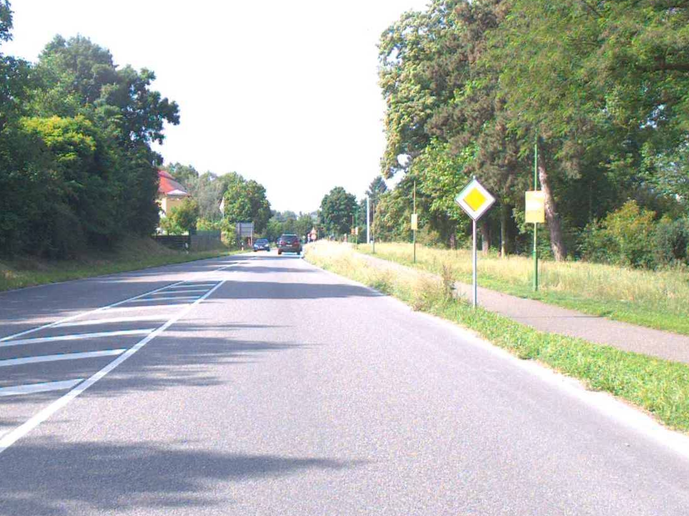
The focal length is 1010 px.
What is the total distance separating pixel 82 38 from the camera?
65843mm

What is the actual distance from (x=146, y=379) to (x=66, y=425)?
2.67 metres

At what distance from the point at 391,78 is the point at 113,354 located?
59627 mm

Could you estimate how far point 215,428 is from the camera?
26.9 feet

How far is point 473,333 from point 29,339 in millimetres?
7177

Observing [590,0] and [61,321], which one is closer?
[61,321]

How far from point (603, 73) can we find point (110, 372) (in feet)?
66.1

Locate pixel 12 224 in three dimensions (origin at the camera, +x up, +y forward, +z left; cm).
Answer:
(127, 3918, 1319)

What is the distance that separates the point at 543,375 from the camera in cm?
1216

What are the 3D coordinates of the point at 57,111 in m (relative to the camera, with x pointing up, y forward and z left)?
(8.16, 57.82, 16.78)

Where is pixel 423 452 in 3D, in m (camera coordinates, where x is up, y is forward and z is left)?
(-1.37, 7.56, -0.58)

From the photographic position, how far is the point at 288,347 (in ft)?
47.0

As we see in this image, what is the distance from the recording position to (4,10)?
131ft

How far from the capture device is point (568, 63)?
26227mm

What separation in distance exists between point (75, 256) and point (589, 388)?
41012mm

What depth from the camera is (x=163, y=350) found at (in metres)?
13.7

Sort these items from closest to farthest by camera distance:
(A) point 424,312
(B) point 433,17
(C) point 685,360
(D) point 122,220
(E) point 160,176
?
1. (C) point 685,360
2. (A) point 424,312
3. (D) point 122,220
4. (E) point 160,176
5. (B) point 433,17

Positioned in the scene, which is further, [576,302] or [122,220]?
[122,220]

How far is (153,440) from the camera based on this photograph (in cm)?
768

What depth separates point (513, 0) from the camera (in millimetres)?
23301

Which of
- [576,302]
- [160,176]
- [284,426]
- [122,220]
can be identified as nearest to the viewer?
[284,426]

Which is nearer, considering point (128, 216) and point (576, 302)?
point (576, 302)

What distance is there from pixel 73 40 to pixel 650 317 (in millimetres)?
54767
